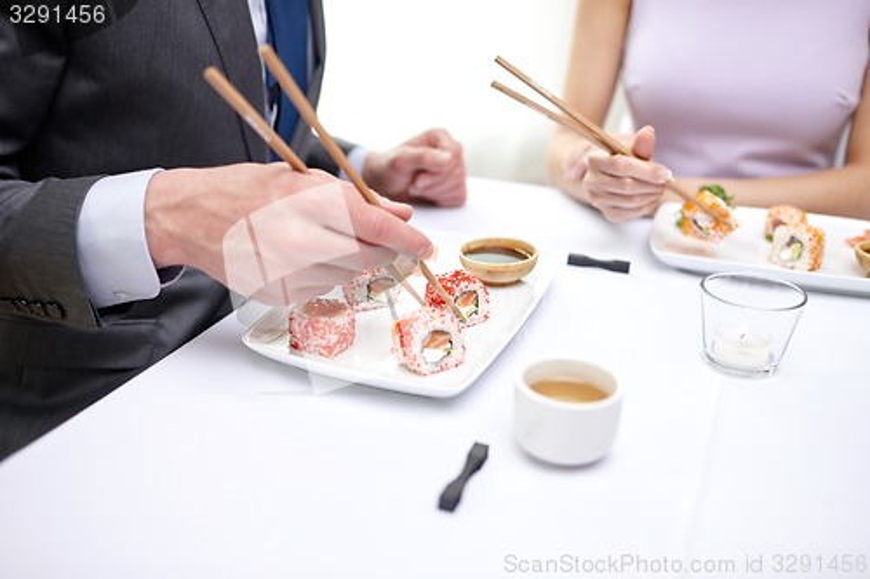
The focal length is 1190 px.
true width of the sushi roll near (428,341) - 4.4 centimetres
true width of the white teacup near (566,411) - 6.5 centimetres
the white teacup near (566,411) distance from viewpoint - 69.8 centimetres
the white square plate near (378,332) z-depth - 85.2 centimetres
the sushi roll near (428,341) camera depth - 79.7 centimetres
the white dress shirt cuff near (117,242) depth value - 78.4 centimetres
